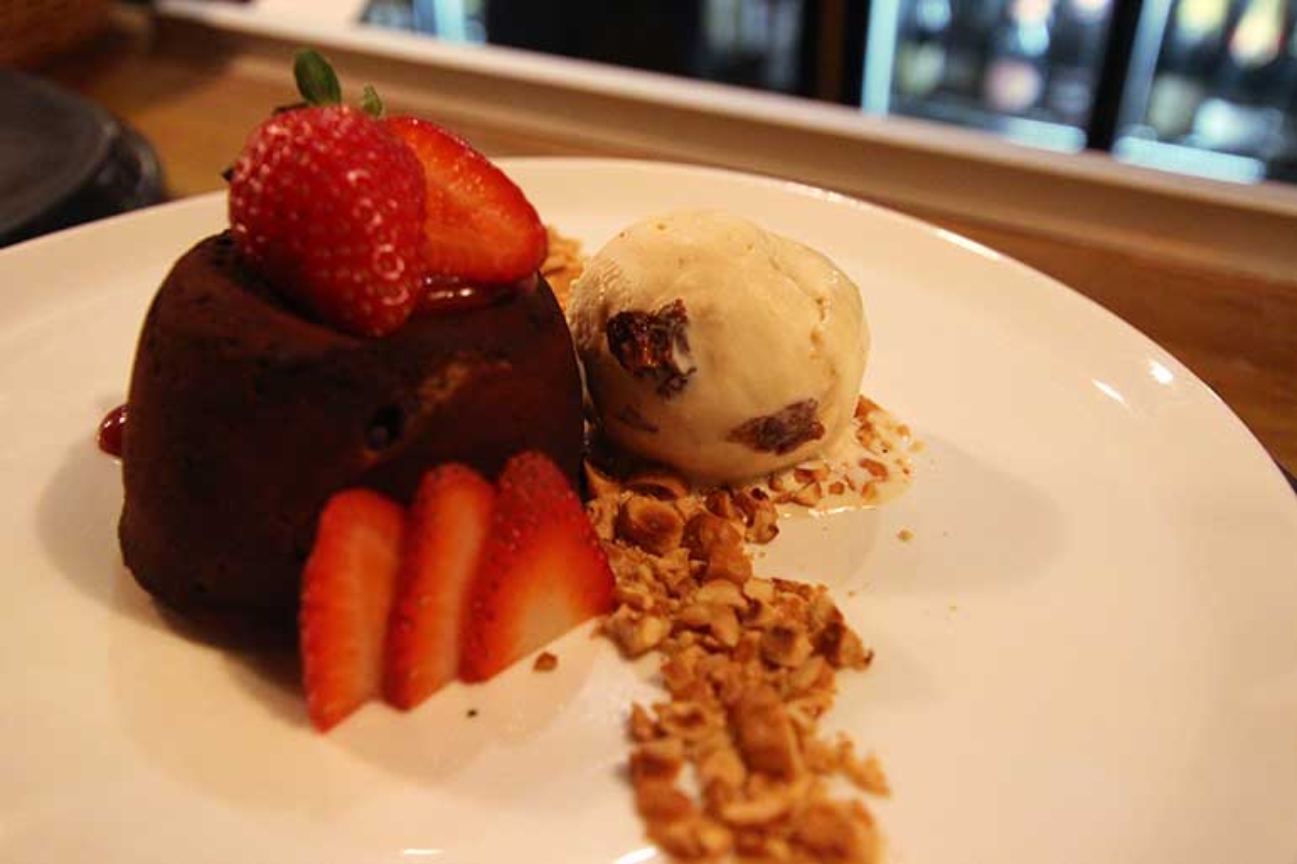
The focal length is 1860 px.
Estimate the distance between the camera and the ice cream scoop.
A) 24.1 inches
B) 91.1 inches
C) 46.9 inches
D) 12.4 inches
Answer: D
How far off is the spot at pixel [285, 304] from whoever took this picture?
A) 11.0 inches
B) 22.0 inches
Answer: A
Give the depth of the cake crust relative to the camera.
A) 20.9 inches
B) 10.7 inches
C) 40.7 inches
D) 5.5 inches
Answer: B
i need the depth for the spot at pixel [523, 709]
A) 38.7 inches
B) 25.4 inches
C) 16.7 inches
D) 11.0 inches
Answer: D
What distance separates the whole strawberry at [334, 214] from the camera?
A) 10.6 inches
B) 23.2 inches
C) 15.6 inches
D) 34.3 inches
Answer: A
